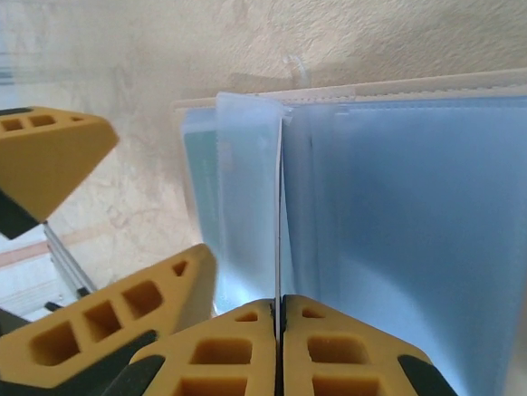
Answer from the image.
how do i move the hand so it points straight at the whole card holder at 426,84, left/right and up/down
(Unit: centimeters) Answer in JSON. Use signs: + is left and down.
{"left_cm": -3.5, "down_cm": -5.5}
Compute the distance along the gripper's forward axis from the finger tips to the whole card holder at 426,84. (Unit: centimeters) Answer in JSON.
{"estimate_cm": 2.1}
